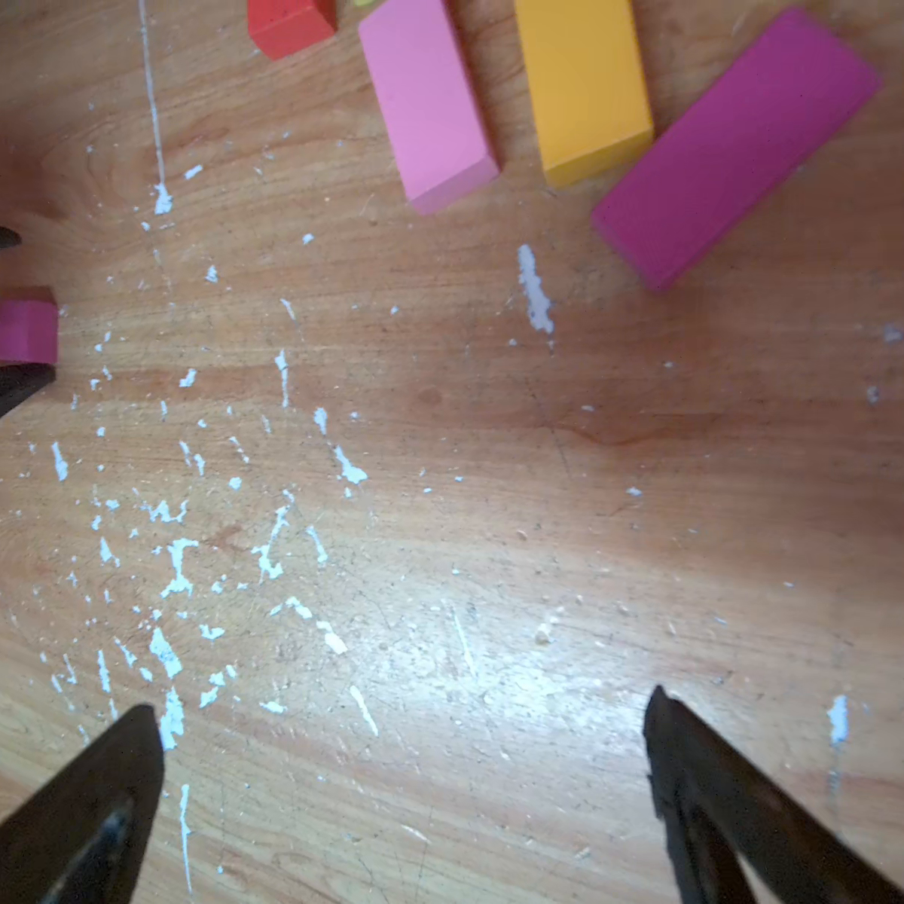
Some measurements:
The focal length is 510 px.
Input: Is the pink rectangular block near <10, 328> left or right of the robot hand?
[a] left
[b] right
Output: [a]
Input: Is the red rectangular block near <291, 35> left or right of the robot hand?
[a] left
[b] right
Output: [a]
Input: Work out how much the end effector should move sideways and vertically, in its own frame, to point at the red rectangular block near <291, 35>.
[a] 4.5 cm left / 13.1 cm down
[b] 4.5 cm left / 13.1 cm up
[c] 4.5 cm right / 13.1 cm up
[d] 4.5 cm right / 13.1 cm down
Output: [b]
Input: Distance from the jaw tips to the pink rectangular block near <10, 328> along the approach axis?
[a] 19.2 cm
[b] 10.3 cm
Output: [a]
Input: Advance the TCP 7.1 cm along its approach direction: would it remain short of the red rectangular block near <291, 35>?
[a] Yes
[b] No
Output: [a]
